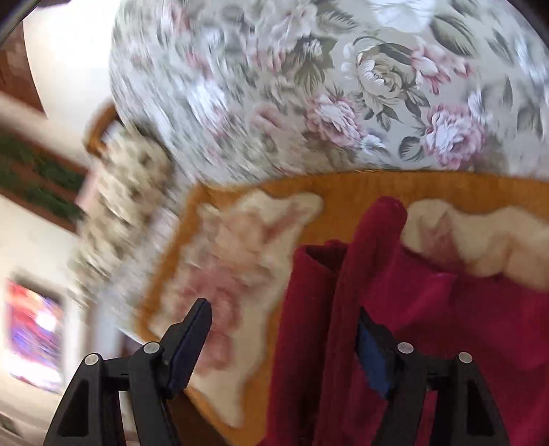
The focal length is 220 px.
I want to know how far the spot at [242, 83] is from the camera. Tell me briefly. Maybe 0.31 metres.
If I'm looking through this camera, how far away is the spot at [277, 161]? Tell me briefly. Maybe 0.40 metres.
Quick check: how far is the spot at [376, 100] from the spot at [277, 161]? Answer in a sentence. I get 0.22 metres.
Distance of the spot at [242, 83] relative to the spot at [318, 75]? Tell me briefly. Around 0.14 metres.
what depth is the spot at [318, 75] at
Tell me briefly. Maybe 0.23 metres.
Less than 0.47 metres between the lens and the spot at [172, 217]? No.
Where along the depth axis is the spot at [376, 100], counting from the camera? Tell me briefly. Estimated at 0.21 metres.
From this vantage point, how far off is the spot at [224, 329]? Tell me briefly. 0.33 metres, roughly.
